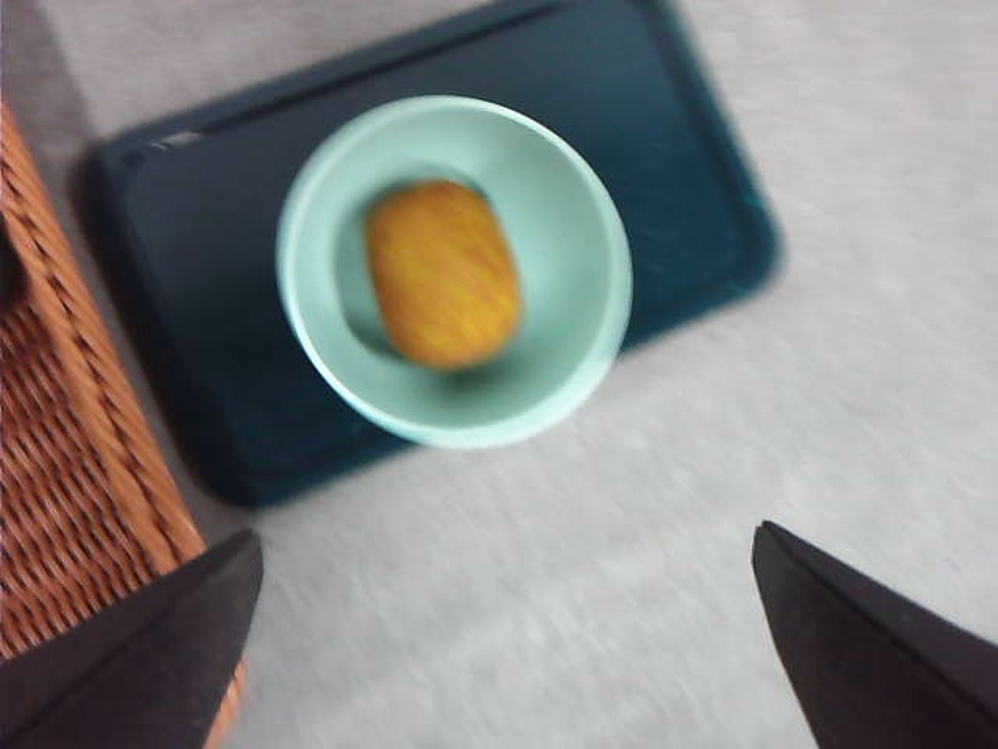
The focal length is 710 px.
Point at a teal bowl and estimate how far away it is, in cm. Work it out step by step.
Location: (565, 258)
Opposite edges: (335, 390), (573, 151)
Span in pixels = √((573 - 335)² + (390 - 151)²) = 337 px
Physical span ≈ 12.4 cm
Distance = focal length · physical span / span in pixels = 710 · 12.4 / 337 = 26.1 cm
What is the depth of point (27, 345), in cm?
27.4
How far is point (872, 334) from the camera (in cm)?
33.0
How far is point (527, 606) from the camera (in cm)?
29.9
